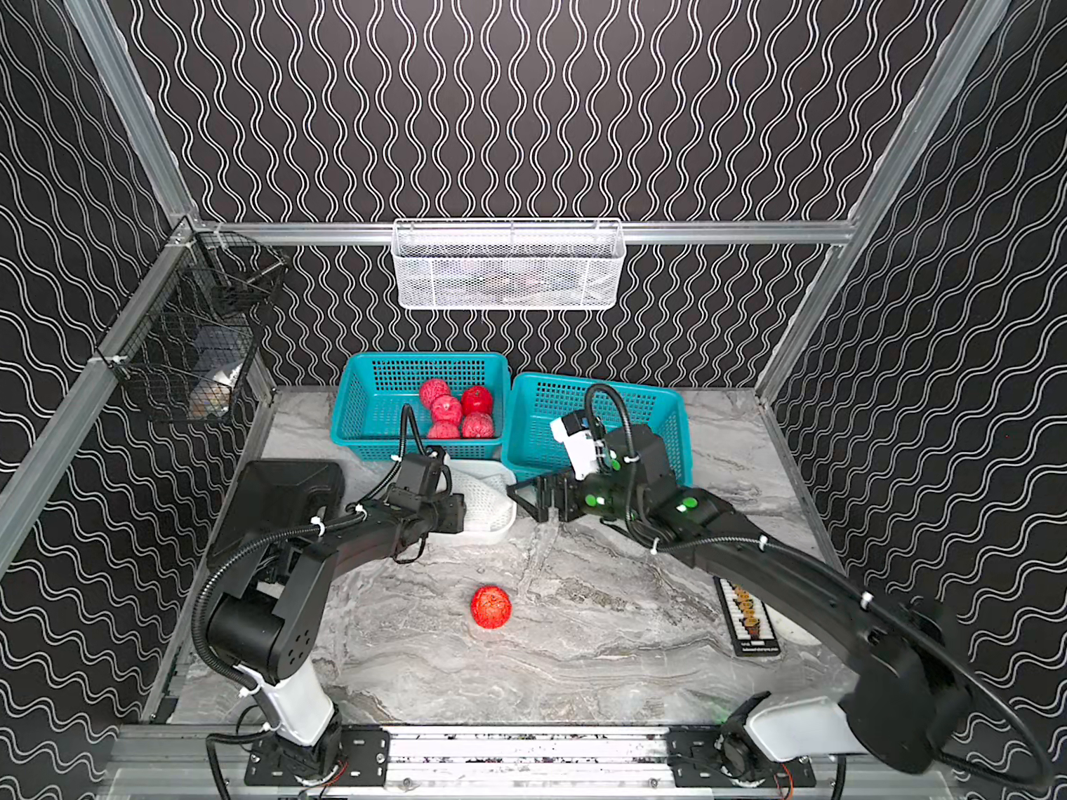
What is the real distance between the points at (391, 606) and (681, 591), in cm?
50.8
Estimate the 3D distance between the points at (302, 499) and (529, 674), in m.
0.508
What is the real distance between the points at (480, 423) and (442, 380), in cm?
17.0
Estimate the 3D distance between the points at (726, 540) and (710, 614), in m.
0.432
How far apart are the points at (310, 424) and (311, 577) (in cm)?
73.7
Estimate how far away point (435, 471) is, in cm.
78.3
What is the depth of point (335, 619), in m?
0.894
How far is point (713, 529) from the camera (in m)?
0.567
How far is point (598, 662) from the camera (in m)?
0.850
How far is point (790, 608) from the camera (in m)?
0.586
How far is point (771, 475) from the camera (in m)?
1.081
